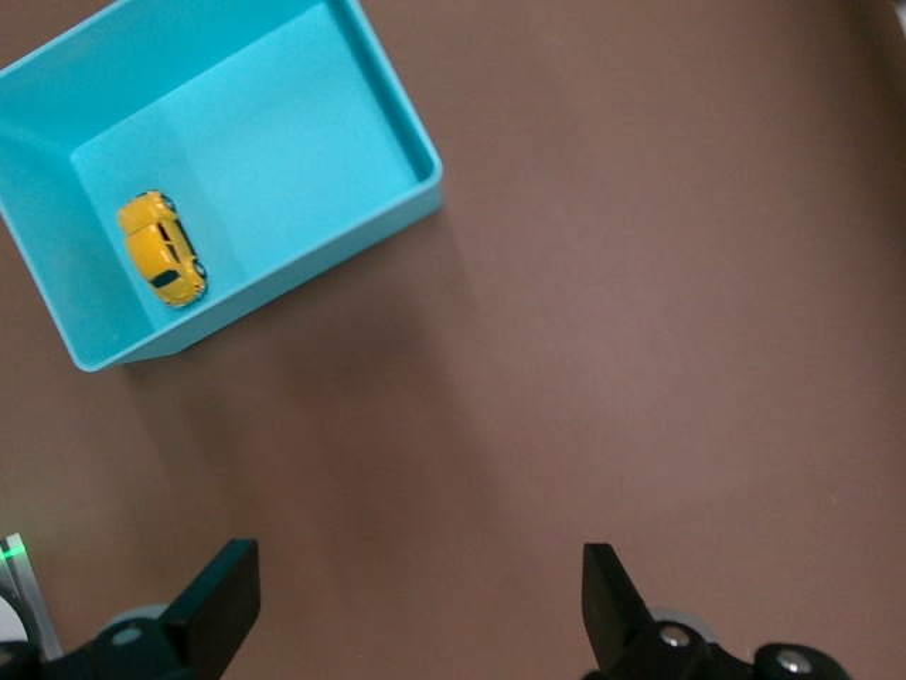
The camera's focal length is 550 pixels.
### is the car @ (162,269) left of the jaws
yes

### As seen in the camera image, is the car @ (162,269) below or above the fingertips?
above

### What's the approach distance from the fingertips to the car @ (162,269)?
0.328 m

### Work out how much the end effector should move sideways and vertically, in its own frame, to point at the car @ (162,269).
left 0.251 m / up 0.101 m

